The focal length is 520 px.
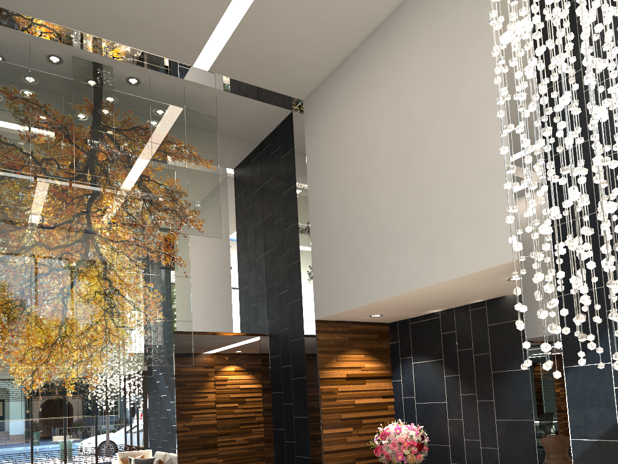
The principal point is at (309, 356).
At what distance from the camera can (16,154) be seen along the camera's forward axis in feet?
18.8

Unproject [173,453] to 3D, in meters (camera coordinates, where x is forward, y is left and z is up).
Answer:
(7.25, 1.89, -1.34)

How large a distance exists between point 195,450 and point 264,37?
287 inches

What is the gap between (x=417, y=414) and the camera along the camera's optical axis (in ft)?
23.8

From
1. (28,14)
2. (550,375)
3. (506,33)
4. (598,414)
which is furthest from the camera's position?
(28,14)

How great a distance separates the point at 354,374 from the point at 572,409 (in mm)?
3596

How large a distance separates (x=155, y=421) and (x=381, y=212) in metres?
4.07

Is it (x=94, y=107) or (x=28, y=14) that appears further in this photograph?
(x=94, y=107)

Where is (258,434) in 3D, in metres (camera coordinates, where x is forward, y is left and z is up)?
(11.20, 1.08, -1.65)

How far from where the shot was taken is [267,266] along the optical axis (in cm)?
828

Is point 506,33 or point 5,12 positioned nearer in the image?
point 506,33

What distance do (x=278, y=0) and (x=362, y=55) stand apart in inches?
47.3

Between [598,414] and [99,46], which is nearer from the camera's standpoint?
[598,414]

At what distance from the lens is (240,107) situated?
24.4 feet

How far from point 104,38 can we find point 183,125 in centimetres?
126

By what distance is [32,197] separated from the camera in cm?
579

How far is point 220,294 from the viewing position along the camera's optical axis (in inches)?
310

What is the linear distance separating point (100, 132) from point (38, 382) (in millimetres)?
3072

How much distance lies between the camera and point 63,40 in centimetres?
594

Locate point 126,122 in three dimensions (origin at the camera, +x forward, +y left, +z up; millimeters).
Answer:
(6430, 2256, 2891)

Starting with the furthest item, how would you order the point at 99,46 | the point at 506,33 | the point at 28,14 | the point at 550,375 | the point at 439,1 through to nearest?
the point at 99,46 → the point at 28,14 → the point at 439,1 → the point at 506,33 → the point at 550,375

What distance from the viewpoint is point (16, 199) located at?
5.70 metres

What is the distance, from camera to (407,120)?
18.2ft
